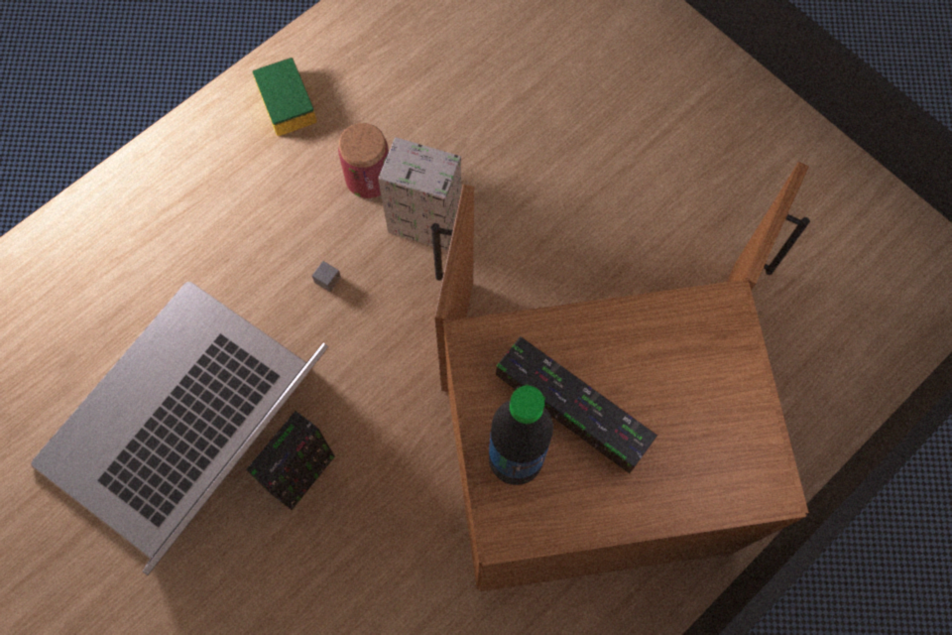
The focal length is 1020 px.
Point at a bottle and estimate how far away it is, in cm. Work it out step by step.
Pixel: (520, 437)
Edge pixels: (491, 425), (548, 444)
Size in pixels = sqrt((548 - 491)**2 + (444 - 425)**2) = 60 px
Actual size ~ 5.7 cm
Depth = focal length * actual size / size in pixels = 1020 * 5.7 / 60 = 96.9 cm
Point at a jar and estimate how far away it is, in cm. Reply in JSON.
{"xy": [363, 159], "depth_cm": 146.1}
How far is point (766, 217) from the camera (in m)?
1.334
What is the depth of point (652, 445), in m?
1.116
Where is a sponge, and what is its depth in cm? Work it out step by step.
Pixel: (285, 96)
Edge pixels: (272, 63), (297, 128)
Size in pixels = sqrt((297 - 272)**2 + (128 - 63)**2) = 70 px
Actual size ~ 11.2 cm
Depth = focal length * actual size / size in pixels = 1020 * 11.2 / 70 = 163.2 cm
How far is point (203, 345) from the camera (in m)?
1.469
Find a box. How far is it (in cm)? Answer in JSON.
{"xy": [419, 190], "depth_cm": 137.5}
